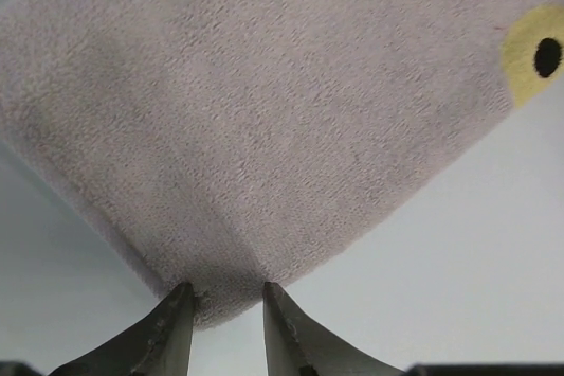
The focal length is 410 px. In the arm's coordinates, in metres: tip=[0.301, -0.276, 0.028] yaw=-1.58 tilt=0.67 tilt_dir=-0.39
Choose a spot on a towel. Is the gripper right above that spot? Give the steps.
Towel: pixel (233, 130)
Spot straight below the gripper: (217, 278)
Offset right in the image ~ 0.007 m
Offset up in the image ~ 0.054 m
Image right, in the arm's axes = (cos(yaw), sin(yaw)) = (cos(-1.58), sin(-1.58)) = (-0.009, -1.000)
Image up, in the arm's axes = (-sin(yaw), cos(yaw)) = (1.000, -0.009)
Move = offset right * image right + offset up * image up = 0.007 * (-0.009, -1.000) + 0.054 * (1.000, -0.009) = (0.054, -0.007) m
Goal = tip + move = (0.301, -0.276) + (0.054, -0.007) = (0.355, -0.283) m
Length of the move = sqrt(0.054**2 + (-0.007)**2) = 0.054 m
Lined up (within 0.02 m)? 0.054 >= 0.02, so no
